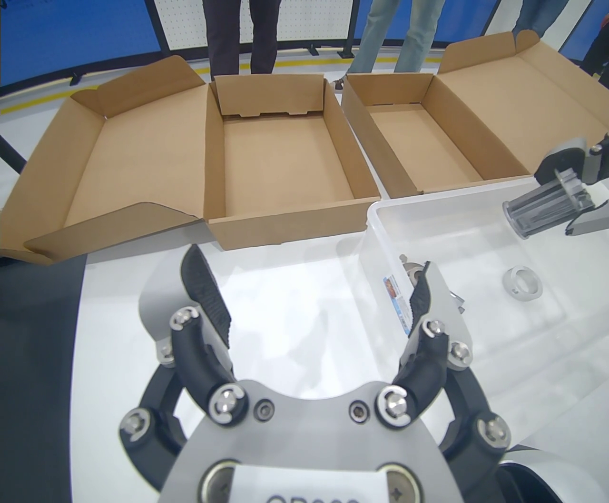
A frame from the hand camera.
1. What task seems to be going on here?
Sorting or packing parts into boxes
2. What's the range from the camera to the tabletop at <286, 300>? Answer in centimetres. Tell me briefly.
Roughly 28.8 centimeters from the viewpoint.
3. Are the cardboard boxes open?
Yes, the cardboard boxes are open.
4. Verify: the spot at <113, 437> has smaller depth from the camera than the spot at <252, 389>.
No.
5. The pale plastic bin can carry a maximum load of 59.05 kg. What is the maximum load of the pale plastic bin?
59.05 kg
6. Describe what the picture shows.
A robot gripper faces a white table with two open cardboard boxes and a pale plastic bin holding a few small parts, while another gripper at the right holds a clear ribbed cylindrical object and people stand in the background.
